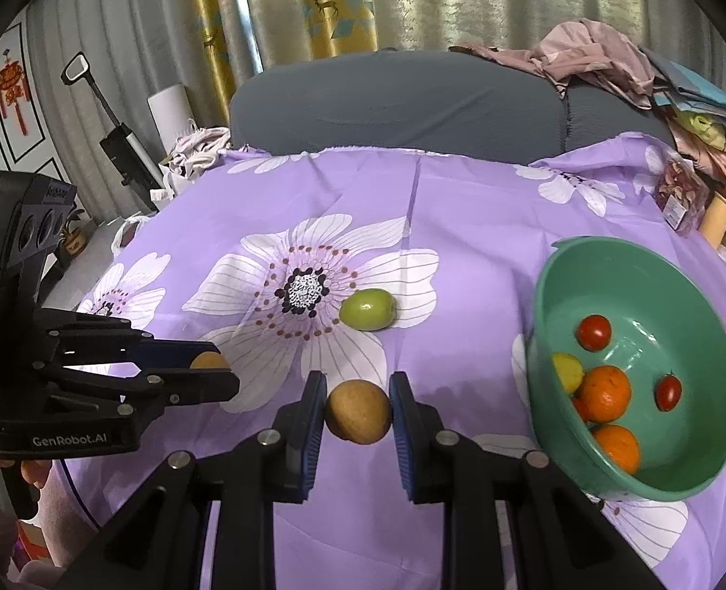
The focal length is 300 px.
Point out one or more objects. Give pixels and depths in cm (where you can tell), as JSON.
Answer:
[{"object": "green bowl", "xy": [545, 299]}, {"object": "green fruit", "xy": [367, 309], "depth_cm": 23.4}]

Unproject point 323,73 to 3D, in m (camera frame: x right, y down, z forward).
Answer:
(-0.084, -0.487, 0.523)

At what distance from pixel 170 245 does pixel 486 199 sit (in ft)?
1.505

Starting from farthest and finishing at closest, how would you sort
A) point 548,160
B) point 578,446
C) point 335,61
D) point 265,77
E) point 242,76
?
1. point 242,76
2. point 265,77
3. point 335,61
4. point 548,160
5. point 578,446

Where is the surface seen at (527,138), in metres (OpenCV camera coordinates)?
(0.313, -0.301, 0.454)

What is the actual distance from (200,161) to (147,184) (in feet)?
2.590

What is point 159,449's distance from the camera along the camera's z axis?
172mm

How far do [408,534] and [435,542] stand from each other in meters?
0.016

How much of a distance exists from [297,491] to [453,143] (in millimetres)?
594

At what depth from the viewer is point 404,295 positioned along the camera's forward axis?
0.835 feet

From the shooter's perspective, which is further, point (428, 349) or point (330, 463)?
point (428, 349)

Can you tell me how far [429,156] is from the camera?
482 mm

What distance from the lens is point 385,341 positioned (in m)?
0.238

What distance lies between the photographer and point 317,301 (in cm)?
27.1

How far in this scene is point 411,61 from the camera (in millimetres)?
466

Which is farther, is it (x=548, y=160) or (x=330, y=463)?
(x=548, y=160)

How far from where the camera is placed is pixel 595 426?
0.147 m

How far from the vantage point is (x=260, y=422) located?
7.84 inches
